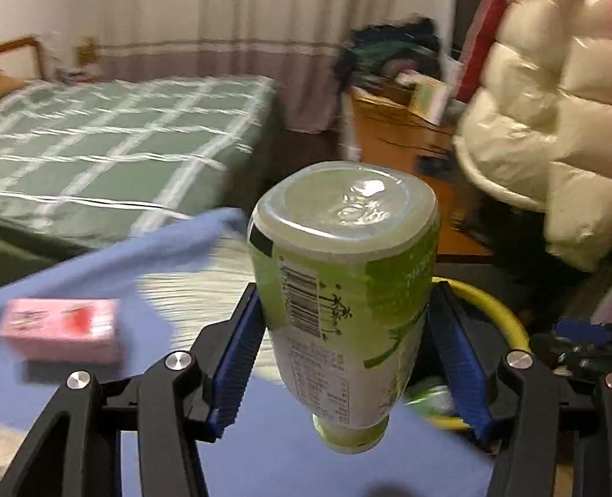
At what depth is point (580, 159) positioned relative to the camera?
337 mm

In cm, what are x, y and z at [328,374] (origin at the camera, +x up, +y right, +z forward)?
(-4.0, 0.6, 10.7)

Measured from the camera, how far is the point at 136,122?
1322 mm

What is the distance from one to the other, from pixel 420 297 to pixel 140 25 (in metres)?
3.375

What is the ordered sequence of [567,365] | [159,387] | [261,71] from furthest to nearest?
1. [261,71]
2. [567,365]
3. [159,387]

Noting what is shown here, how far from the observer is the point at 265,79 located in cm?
200.0

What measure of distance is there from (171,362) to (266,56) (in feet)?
9.789

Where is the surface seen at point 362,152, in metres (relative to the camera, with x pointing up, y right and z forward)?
(0.327, 0.193, 1.178)

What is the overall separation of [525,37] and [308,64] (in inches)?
101.20

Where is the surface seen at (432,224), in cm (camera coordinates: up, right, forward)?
(0.6, 3.2, 8.7)

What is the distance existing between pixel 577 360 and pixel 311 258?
9.04 inches

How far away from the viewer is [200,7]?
2.362 metres

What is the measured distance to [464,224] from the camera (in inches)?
30.89

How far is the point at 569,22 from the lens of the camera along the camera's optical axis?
0.302m

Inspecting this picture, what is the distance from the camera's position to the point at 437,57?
187.9 centimetres

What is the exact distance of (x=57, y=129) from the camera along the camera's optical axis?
4.170ft

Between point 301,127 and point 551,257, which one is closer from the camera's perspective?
point 551,257

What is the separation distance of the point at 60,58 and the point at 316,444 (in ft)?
11.709

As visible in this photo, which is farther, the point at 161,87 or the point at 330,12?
the point at 330,12

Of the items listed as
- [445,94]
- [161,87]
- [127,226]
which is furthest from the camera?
[161,87]

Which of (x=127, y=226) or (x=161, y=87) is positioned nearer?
(x=127, y=226)

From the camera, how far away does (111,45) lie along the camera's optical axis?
2492 mm

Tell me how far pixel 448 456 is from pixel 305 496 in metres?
0.117
